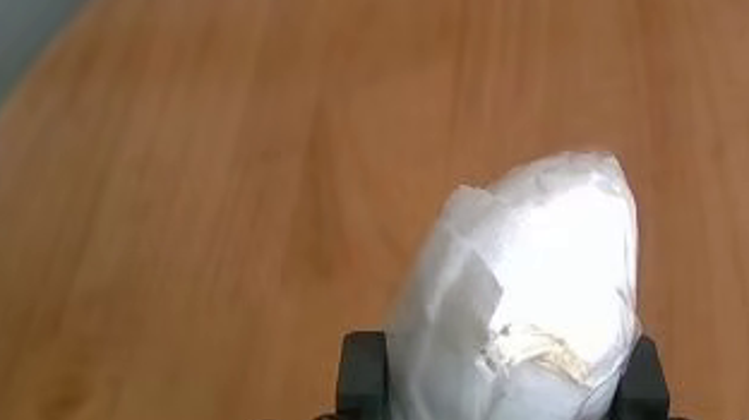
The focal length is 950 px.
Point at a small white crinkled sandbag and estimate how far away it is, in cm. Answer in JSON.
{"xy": [512, 330], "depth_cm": 13.5}
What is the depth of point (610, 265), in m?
0.148
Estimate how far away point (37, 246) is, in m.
0.503
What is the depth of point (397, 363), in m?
0.160
